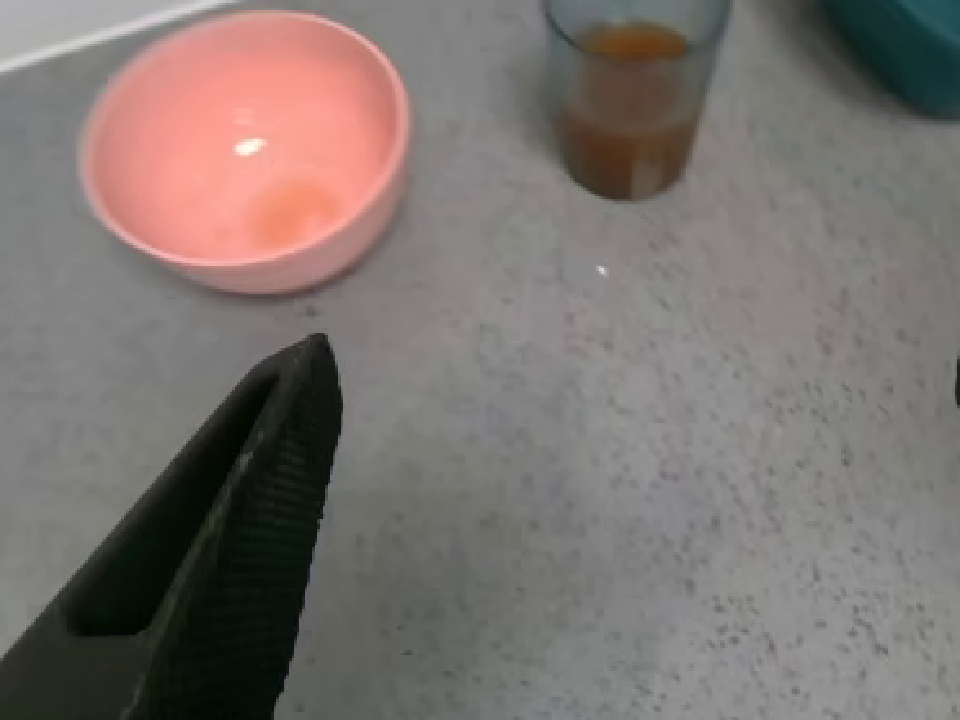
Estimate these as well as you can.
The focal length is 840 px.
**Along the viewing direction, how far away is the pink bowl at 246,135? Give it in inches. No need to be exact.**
Roughly 17 in

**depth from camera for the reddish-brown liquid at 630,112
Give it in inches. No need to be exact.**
Roughly 15 in

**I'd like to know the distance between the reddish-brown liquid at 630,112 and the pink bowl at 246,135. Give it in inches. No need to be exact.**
Roughly 8 in

